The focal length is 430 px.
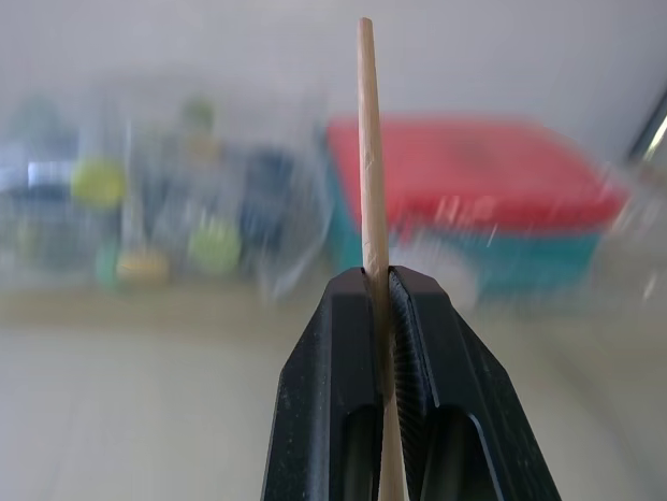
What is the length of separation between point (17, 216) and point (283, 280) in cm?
19.6

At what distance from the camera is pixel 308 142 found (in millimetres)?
388

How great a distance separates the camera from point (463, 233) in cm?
29.7

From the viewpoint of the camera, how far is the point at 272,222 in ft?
1.051

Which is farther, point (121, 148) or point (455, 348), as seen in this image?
point (121, 148)

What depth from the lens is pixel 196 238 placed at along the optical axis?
1.020 ft

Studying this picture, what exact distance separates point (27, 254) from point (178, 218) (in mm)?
115

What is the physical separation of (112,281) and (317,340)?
30.1 centimetres

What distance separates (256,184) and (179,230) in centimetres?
7.0

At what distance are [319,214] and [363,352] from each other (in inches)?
10.39

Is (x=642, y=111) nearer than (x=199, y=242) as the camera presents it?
No

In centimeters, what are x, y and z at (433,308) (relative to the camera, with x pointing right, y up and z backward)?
(1.7, -1.0, -7.2)

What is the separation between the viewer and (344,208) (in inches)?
12.26

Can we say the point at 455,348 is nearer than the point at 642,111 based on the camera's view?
Yes

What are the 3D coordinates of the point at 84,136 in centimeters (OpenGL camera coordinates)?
(-19.8, 9.1, -33.7)

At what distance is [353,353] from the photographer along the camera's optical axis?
63 mm

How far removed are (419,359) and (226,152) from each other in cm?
32.6

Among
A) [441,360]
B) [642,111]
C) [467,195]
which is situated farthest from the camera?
[642,111]

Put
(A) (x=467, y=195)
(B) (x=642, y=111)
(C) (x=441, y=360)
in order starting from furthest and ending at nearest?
1. (B) (x=642, y=111)
2. (A) (x=467, y=195)
3. (C) (x=441, y=360)

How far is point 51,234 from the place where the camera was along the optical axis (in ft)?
1.015

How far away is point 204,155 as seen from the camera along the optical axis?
349mm

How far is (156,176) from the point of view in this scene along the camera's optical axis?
0.322m

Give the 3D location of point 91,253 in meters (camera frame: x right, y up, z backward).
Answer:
(-0.178, -0.002, -0.314)
